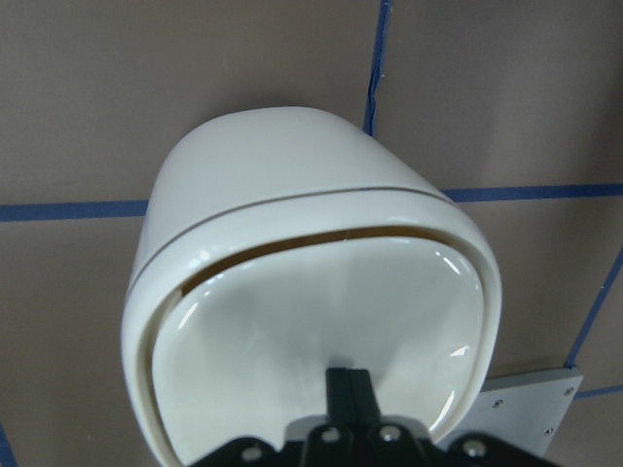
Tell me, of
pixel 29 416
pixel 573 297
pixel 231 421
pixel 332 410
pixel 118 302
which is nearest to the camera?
pixel 332 410

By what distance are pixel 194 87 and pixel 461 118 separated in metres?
0.16

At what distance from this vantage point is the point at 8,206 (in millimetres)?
235

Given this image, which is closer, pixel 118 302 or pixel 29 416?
pixel 118 302

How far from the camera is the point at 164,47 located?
8.43 inches

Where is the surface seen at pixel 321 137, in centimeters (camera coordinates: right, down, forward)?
(0.2, -3.9, 18.8)

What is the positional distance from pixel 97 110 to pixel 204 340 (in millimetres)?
147

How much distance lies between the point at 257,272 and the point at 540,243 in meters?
0.28

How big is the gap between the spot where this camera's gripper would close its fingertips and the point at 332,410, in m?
0.03

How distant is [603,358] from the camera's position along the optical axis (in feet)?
1.46

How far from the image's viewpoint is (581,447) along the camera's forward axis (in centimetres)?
52.5

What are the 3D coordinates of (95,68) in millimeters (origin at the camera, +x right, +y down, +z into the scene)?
(-105, -77, 212)

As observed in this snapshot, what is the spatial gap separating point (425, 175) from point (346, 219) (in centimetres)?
16.7

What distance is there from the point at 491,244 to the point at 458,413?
0.17m

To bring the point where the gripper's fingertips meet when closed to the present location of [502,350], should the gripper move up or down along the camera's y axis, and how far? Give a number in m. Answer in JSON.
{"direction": "down", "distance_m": 0.046}

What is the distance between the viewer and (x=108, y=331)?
288 millimetres

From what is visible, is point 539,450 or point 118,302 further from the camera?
point 539,450

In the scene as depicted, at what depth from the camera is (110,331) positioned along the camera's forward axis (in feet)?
0.95

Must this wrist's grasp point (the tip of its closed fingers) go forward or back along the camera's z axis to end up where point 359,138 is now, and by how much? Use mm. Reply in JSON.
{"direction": "forward", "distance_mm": 39}

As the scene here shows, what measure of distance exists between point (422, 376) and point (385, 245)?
6.2 cm

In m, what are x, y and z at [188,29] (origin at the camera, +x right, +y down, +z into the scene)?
(-0.061, -0.095, 0.213)

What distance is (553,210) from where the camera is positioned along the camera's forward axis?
328mm

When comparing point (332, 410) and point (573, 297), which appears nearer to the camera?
point (332, 410)

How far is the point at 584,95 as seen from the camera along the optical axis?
0.931 feet

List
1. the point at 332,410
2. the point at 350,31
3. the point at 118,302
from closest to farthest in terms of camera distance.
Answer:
the point at 332,410, the point at 350,31, the point at 118,302

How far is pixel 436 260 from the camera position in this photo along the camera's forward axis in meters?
0.14

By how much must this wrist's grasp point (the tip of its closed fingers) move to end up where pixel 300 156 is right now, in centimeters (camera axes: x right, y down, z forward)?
(-1.7, -8.8, 0.8)
